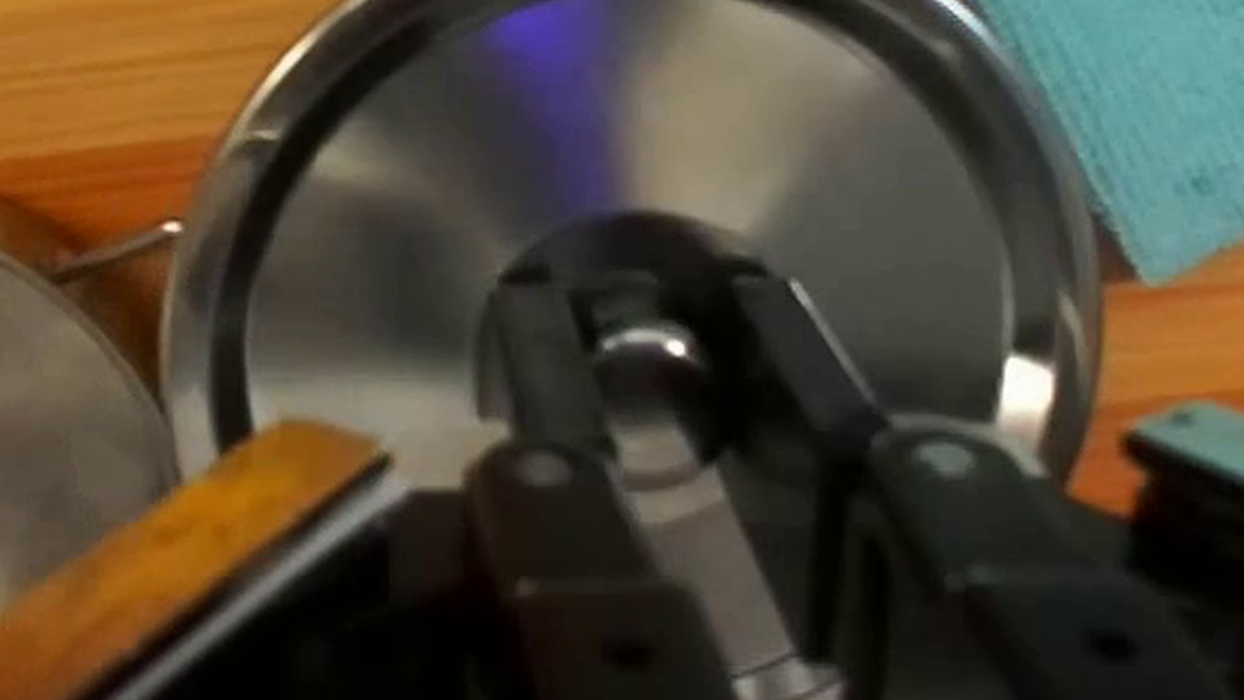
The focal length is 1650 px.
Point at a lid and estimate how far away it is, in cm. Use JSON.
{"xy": [664, 88], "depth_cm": 17.7}
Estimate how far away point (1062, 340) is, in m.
0.19
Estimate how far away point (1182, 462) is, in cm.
12.6
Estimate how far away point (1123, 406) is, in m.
0.26
